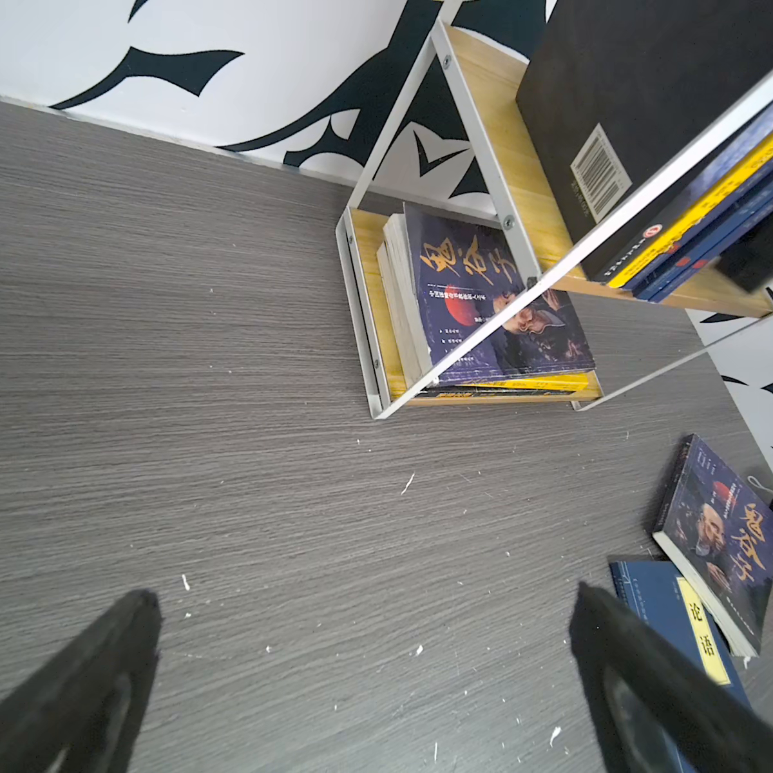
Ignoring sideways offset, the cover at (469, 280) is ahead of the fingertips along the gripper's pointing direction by 32 centimeters.
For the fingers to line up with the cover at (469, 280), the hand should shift 10 centimeters right.
